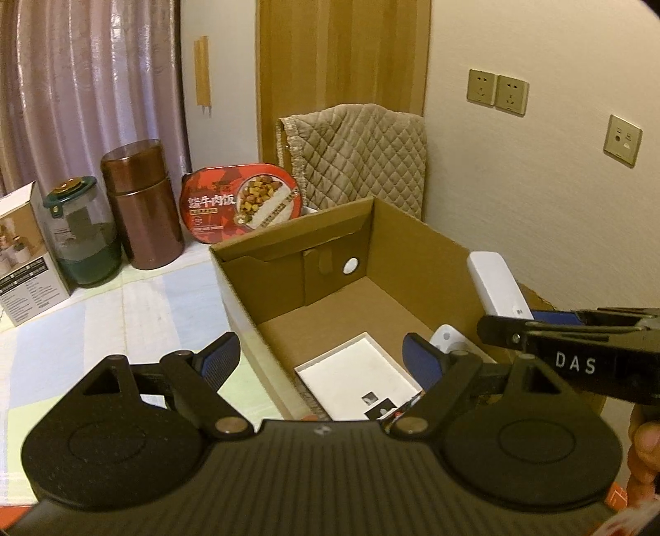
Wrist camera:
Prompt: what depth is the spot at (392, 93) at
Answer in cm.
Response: 67.7 centimetres

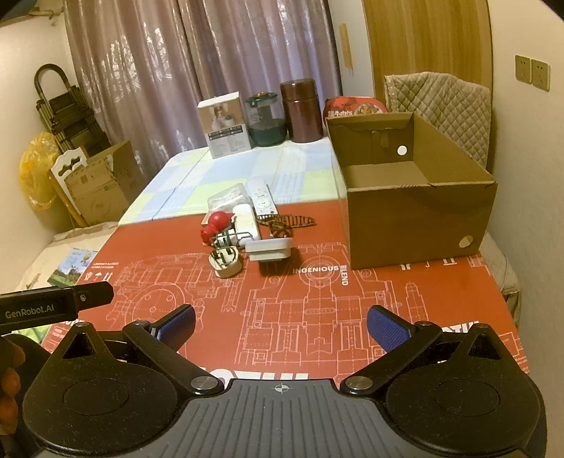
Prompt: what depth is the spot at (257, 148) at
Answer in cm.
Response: 79.2 centimetres

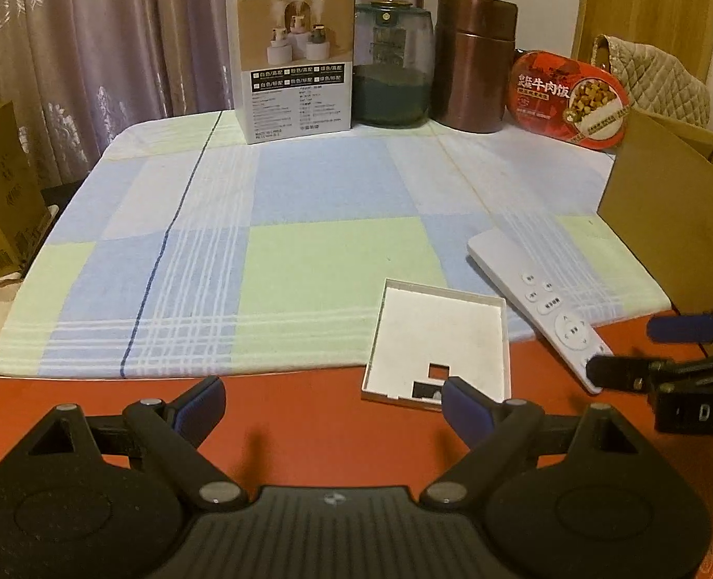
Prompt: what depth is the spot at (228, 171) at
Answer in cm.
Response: 37.0 centimetres

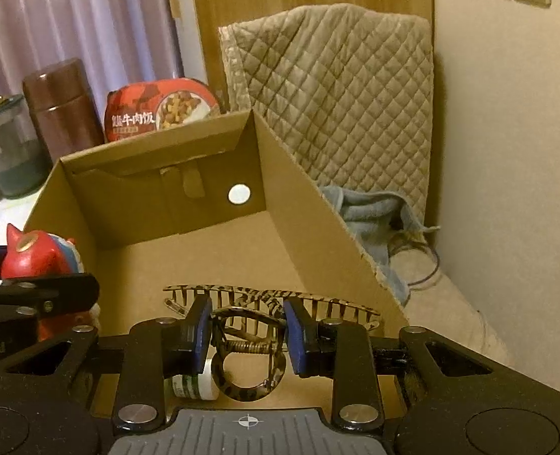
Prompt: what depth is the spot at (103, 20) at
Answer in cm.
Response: 107.8 centimetres

